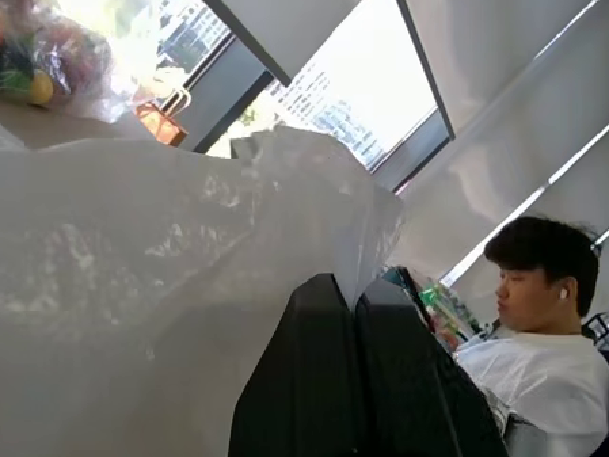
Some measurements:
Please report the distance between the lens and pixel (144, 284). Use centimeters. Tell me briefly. Measured from the camera, pixel (144, 284) is 10.8 centimeters away.
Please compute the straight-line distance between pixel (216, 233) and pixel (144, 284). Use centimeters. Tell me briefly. Pixel (216, 233) and pixel (144, 284) sit about 1.8 centimeters from each other.
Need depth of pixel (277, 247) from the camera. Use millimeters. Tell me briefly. In this image, the depth of pixel (277, 247) is roughly 108 millimeters.
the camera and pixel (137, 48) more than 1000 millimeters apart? Nope.
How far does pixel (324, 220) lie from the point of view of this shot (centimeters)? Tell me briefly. Pixel (324, 220) lies at roughly 10.7 centimeters from the camera.
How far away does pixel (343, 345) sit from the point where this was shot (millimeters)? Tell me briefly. Pixel (343, 345) lies at roughly 72 millimeters from the camera.
